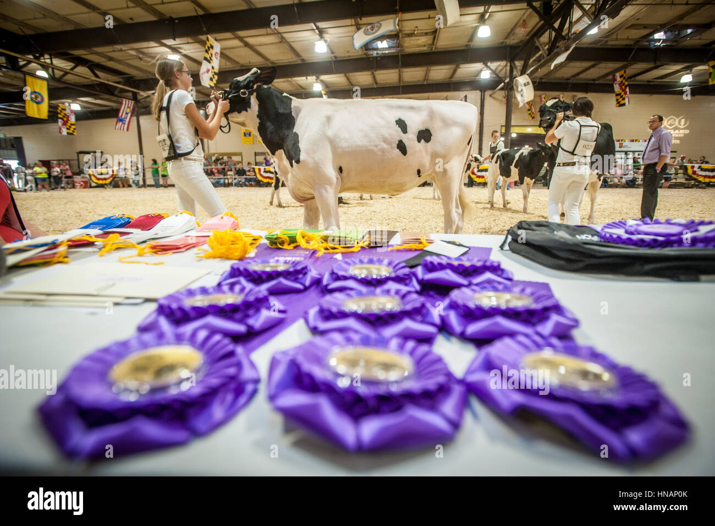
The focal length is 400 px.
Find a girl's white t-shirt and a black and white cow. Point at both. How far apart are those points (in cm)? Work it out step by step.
Girl's white t-shirt: at (181, 125), depth ≈ 359.0 cm
Black and white cow: at (358, 144), depth ≈ 352.1 cm
Offset across the image ≈ 157.6 cm
Depth offset = 359.0 - 352.1 = 6.9 cm
Straight-line distance = √(offset across the image² + depth offset²) = √(157.6² + 6.9²) = 157.8 cm
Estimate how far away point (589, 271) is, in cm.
194.5
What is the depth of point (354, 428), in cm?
108.6
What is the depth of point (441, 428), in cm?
108.5
